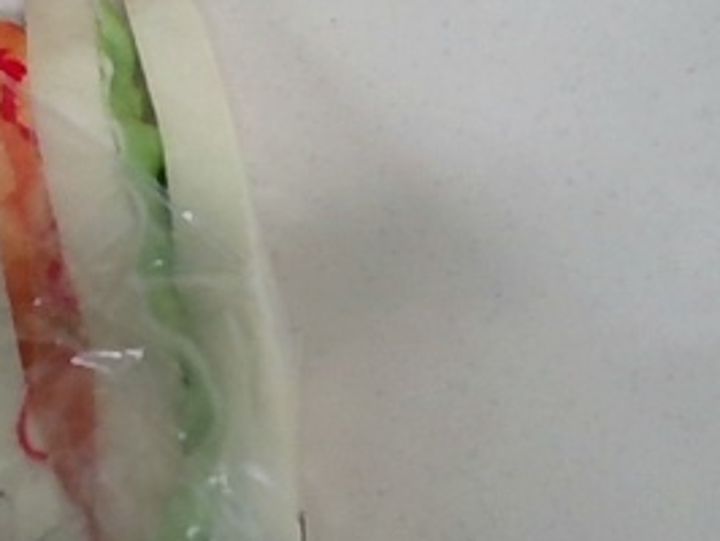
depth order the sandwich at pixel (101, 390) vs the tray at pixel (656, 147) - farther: The tray
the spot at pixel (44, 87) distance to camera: 14.4 cm
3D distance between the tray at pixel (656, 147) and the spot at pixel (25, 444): 12.4 cm
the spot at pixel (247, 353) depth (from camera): 13.8 cm
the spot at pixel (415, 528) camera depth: 21.2 cm
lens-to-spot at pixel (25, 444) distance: 13.0 cm
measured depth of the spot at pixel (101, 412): 13.1 cm
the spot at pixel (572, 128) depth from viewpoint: 19.3 cm
